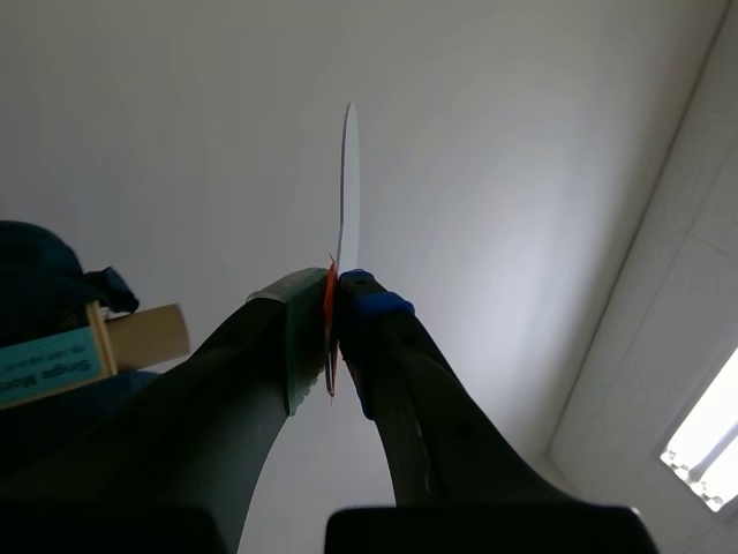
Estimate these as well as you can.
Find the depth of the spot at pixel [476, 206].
around 1.26 meters
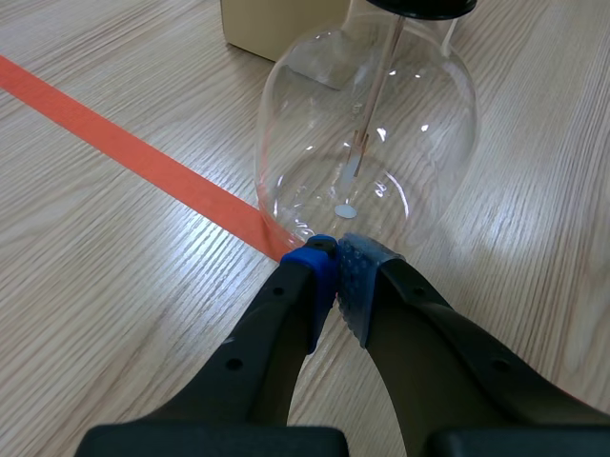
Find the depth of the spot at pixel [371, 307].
around 0.10 meters
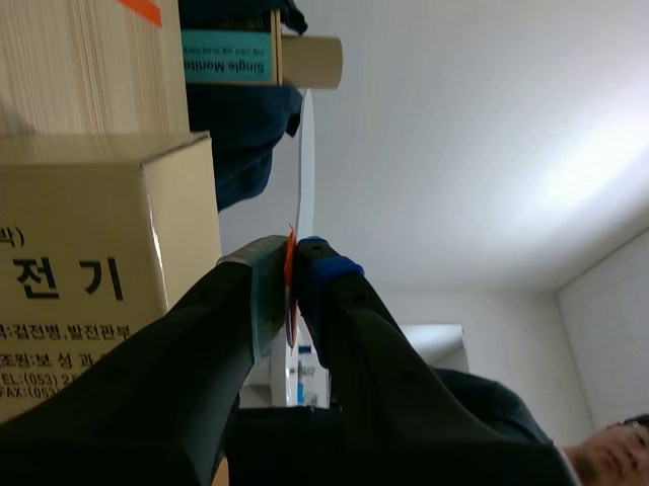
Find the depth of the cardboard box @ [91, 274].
around 0.17 meters
